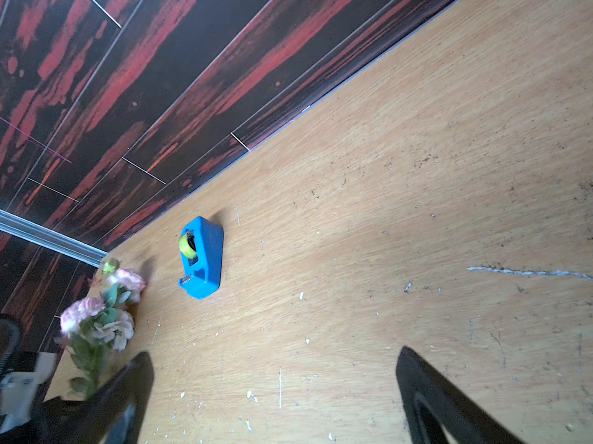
<question>Along the gripper's pointing direction, would the blue tape dispenser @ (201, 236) lie beyond a 50 cm advance?
Options: Yes | No</question>
<answer>No</answer>
<question>what's the side-to-side gap from the fingers to the blue tape dispenser
Options: right 11.0 cm | left 11.0 cm</question>
<answer>left 11.0 cm</answer>
